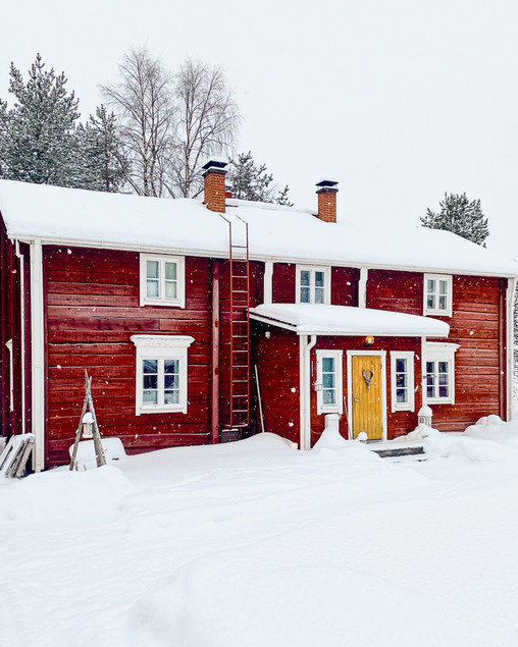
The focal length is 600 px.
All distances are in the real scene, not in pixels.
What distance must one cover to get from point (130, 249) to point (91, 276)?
98 centimetres

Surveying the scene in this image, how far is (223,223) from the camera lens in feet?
47.8

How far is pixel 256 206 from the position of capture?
17.4m

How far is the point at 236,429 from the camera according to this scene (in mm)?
13464

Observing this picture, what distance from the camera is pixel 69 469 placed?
10.1 metres

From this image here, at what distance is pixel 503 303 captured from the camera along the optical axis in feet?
55.6

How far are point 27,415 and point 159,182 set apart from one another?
49.7 ft

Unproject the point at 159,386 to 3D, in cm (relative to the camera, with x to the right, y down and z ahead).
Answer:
(-215, 137, 1291)

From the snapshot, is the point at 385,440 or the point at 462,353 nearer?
the point at 385,440

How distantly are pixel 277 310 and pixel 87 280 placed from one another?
404cm

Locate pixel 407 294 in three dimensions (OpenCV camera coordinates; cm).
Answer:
(385, -74, 1562)

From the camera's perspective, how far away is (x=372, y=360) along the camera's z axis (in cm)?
1367

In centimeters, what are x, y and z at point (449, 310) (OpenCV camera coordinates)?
(508, -35, 1610)

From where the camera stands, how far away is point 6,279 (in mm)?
15040

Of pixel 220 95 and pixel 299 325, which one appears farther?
pixel 220 95

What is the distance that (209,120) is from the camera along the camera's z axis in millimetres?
24911

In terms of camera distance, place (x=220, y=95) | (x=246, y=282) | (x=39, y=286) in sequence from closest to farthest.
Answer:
1. (x=39, y=286)
2. (x=246, y=282)
3. (x=220, y=95)

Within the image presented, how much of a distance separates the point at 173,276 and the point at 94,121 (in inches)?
592

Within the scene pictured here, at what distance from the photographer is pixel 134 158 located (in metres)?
24.6

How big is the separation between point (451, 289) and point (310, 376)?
18.8 ft

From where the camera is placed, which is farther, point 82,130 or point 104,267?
point 82,130

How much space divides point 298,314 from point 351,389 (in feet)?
7.48

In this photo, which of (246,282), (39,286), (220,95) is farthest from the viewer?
(220,95)
